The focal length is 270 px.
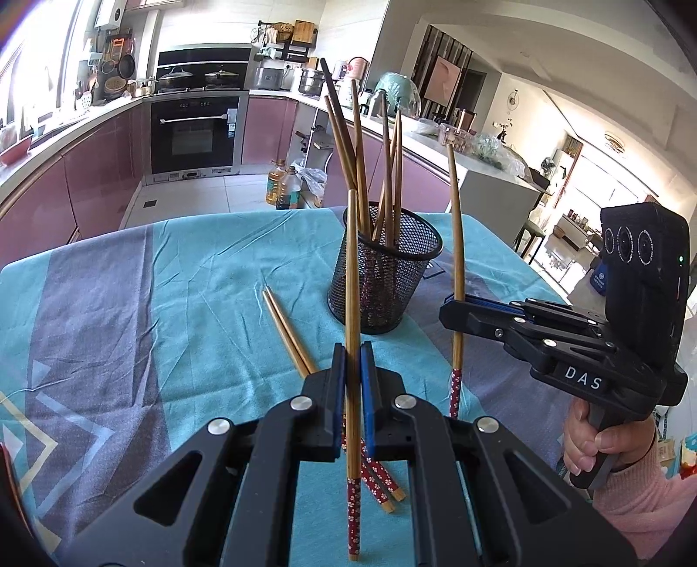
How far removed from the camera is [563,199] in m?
4.217

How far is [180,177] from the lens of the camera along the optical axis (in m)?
1.840

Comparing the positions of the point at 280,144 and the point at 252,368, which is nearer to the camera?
the point at 252,368

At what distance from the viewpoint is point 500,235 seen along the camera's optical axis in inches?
37.78

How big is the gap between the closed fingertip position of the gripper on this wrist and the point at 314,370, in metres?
0.087

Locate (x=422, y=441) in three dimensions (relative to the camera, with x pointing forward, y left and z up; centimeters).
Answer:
(6.0, -1.9, -4.2)

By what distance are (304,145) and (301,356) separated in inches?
72.00

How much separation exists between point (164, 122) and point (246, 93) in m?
0.699

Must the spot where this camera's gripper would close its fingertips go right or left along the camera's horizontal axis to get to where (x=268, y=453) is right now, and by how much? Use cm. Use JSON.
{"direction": "left", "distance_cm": 2.1}

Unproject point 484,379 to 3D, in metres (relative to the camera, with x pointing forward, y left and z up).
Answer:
(0.237, -0.136, -0.099)

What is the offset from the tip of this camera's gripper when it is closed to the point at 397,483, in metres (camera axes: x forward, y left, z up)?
(0.020, -0.033, -0.108)

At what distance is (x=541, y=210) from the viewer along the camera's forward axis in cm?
411.1

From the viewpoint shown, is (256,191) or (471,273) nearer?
(471,273)

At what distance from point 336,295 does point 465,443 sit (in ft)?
0.646

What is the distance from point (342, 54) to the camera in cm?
156.0

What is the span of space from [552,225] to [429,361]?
4.950 m

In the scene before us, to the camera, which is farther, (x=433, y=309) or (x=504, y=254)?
(x=504, y=254)

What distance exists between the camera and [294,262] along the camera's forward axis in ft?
0.984

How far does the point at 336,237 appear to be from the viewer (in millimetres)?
348

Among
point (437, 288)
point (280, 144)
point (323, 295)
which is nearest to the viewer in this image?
point (323, 295)

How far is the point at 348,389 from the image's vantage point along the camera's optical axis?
0.108 m

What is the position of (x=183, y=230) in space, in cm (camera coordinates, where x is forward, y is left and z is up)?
(27.5, 20.4, 6.2)

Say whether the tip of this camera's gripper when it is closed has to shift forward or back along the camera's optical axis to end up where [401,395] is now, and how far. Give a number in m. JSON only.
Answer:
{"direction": "back", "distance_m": 0.049}

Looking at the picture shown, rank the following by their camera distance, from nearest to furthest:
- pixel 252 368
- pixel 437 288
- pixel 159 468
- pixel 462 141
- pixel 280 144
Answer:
pixel 159 468, pixel 252 368, pixel 437 288, pixel 462 141, pixel 280 144

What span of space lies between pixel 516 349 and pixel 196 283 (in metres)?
0.272

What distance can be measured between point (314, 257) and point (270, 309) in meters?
0.097

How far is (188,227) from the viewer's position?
28.1cm
